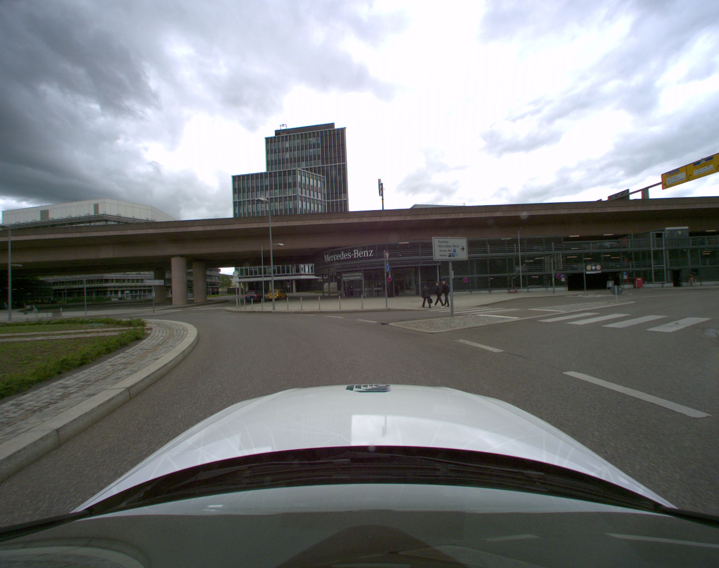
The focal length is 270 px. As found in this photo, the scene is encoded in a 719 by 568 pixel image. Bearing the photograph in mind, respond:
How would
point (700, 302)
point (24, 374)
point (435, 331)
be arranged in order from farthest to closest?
point (700, 302)
point (435, 331)
point (24, 374)

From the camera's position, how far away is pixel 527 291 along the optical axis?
34673mm

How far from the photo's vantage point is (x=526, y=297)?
80.0 ft

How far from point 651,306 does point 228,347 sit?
1844cm

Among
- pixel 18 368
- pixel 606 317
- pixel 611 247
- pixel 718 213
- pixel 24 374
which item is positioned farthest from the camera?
pixel 718 213

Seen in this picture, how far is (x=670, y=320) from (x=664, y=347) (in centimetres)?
484

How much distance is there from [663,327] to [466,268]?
104 ft

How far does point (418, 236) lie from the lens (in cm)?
4026

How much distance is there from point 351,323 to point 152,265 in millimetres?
64588

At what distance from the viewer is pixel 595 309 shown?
1311 centimetres

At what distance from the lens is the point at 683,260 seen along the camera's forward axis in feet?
115

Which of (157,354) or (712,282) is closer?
(157,354)

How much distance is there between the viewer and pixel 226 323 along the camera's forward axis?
43.1 feet

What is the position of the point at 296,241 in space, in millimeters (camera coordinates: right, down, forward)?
(-10308, -6142, 40761)

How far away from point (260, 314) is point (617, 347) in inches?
720

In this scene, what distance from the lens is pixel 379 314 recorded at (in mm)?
14659

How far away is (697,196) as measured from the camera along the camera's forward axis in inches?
1425

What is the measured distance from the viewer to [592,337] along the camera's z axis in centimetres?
683

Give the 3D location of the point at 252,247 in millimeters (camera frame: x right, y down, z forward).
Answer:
(-17097, -5216, 40998)

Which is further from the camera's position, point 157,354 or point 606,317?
point 606,317

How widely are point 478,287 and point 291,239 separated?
2825 cm

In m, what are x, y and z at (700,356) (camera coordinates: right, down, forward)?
(6.20, 1.34, 4.96)
